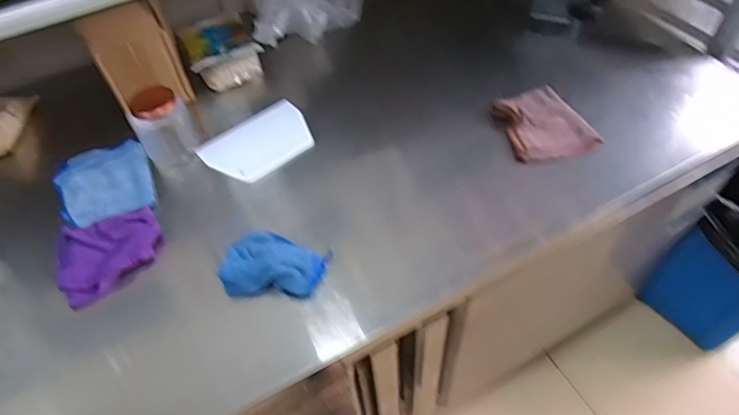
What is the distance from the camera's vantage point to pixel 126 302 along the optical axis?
124.6 centimetres

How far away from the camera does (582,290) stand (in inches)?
61.41

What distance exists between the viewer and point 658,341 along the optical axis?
153.5 cm

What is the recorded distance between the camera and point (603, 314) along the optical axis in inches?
62.00

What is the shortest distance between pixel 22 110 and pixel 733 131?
4.476ft

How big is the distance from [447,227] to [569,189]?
66.9 cm

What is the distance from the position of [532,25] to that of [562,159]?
0.367m

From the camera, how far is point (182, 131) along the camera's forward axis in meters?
0.851

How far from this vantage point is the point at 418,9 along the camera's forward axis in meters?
1.286

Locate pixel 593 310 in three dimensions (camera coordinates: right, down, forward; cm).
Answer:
(69.7, 32.0, 157.9)

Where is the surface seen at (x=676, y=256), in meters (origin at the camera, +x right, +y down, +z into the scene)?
(0.891, 0.144, 1.470)

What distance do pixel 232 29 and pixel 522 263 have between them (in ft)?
3.469

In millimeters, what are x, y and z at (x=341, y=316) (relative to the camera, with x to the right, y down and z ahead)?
(-87, 336, 1559)

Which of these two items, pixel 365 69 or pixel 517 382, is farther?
pixel 517 382

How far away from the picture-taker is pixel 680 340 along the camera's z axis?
1.503 meters

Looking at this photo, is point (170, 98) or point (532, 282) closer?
point (170, 98)

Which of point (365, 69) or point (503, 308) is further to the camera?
point (503, 308)

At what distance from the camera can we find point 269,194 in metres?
1.350

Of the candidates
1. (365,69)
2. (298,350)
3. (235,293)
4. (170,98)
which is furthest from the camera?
(298,350)

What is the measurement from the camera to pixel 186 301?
132.6 centimetres

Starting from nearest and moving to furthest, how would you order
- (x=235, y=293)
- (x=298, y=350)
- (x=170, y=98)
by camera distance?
(x=235, y=293) → (x=170, y=98) → (x=298, y=350)

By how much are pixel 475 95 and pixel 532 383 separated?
84.1 centimetres

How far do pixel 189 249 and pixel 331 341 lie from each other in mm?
525
